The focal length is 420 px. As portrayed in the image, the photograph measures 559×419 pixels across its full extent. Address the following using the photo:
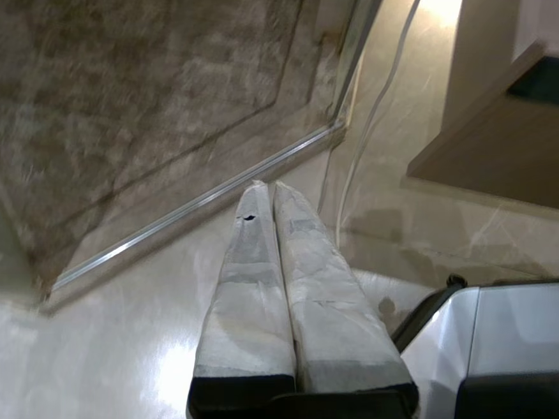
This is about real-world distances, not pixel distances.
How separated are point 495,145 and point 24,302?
60.7 cm

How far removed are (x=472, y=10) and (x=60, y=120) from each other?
25.48 inches

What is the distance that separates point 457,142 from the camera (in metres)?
0.417

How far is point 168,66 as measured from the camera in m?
0.752

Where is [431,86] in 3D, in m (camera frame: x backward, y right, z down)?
(-0.793, 0.269, -0.221)

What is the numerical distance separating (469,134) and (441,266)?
0.362m

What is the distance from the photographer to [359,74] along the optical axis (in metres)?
0.775

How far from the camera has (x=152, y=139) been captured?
0.709 m

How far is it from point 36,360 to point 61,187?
285 millimetres

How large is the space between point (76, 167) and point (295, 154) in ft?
1.233

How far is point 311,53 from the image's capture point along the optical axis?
780 millimetres

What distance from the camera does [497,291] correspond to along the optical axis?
451mm

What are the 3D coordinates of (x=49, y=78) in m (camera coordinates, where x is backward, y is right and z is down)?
(-0.740, -0.427, -0.244)

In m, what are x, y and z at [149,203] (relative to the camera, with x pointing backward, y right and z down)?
(-0.676, -0.218, -0.010)

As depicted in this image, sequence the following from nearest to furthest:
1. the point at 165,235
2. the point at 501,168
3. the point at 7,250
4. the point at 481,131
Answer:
the point at 481,131
the point at 501,168
the point at 7,250
the point at 165,235

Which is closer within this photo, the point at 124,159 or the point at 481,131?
the point at 481,131

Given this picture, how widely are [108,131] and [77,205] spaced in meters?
0.141

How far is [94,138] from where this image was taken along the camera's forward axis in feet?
2.321

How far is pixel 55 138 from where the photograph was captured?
0.708m

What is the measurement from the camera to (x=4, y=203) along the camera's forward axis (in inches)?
26.43

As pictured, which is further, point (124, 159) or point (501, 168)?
point (124, 159)

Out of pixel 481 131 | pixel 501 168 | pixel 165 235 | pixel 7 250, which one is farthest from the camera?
pixel 165 235

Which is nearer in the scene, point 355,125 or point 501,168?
point 501,168
